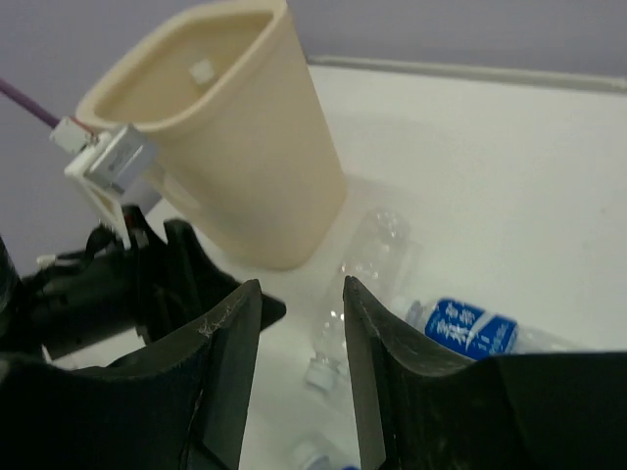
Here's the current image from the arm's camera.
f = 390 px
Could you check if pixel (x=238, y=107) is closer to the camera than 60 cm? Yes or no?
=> Yes
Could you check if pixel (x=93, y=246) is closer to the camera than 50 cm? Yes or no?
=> Yes
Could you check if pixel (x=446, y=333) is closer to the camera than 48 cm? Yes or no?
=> Yes
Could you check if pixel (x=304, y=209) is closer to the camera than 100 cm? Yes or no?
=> Yes
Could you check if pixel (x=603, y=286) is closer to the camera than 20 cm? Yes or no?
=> No
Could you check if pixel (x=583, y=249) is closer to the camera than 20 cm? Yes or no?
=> No
